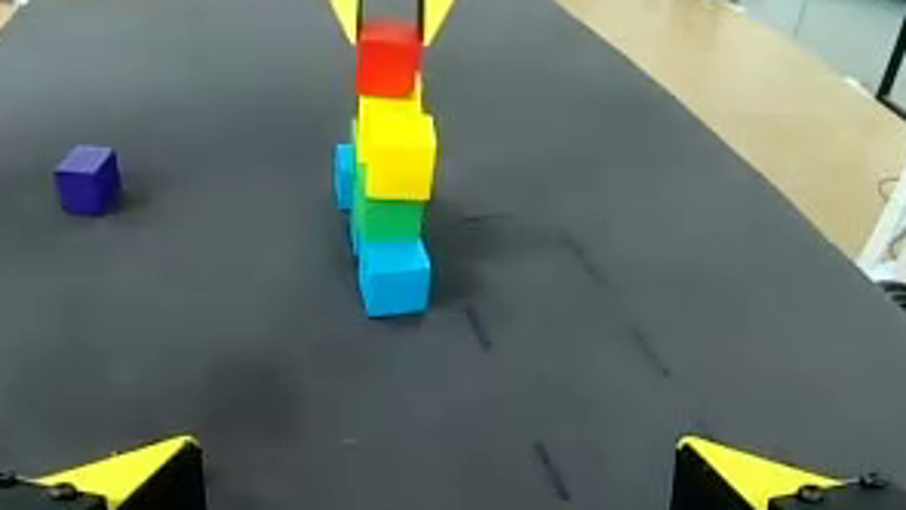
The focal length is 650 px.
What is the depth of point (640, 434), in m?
0.28
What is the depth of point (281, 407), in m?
0.27
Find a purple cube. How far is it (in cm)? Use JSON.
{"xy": [90, 173], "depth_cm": 33.7}
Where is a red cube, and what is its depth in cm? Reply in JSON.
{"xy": [391, 44], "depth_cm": 30.3}
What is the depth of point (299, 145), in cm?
44.4
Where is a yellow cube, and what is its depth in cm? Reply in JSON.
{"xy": [397, 136], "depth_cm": 29.1}
